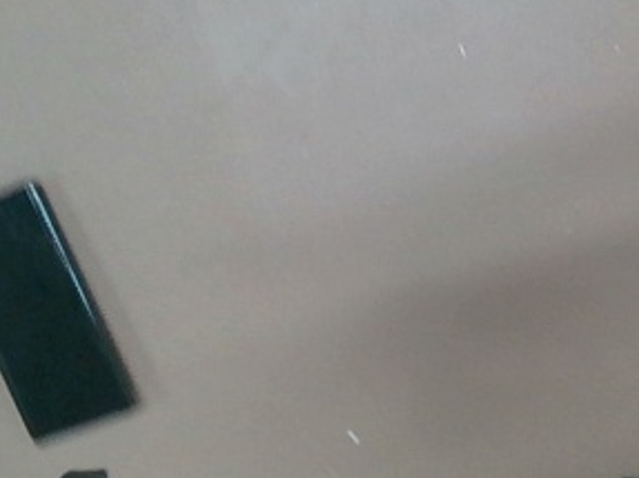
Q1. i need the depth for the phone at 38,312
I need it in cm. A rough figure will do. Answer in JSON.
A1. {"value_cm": 57}

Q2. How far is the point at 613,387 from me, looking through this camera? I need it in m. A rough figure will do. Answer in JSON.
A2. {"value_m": 0.52}

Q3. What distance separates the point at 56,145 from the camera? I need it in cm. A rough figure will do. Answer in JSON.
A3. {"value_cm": 55}

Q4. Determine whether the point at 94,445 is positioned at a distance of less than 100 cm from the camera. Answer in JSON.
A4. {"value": true}

